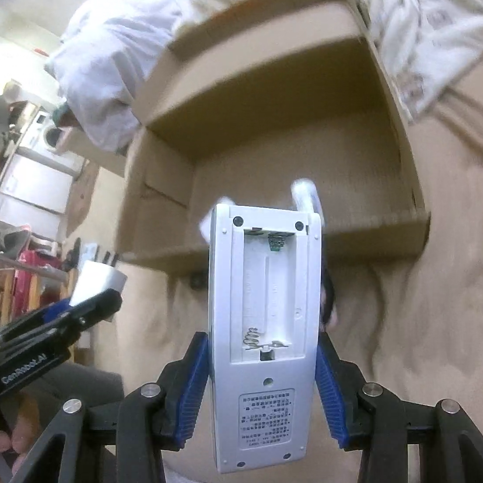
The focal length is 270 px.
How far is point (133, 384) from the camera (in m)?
0.336
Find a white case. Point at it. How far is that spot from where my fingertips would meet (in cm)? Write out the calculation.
Where the fingertips would meet: pixel (265, 345), depth ≈ 12.9 cm
White case: pixel (265, 253), depth ≈ 10.8 cm
Ahead = object depth - fingertip depth = 10.8 - 12.9 = -2.1 cm
Right of the fingertips ≈ 0.0 cm
Down from the fingertips ≈ -4.4 cm
Distance = sqrt(ahead^2 + right^2 + down^2) = sqrt((-2.1)^2 + 0.0^2 + (-4.4)^2) = 4.9 cm
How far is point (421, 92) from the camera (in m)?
0.210
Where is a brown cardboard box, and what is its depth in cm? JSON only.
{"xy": [275, 93], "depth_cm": 24.0}
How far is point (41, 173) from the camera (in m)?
1.858
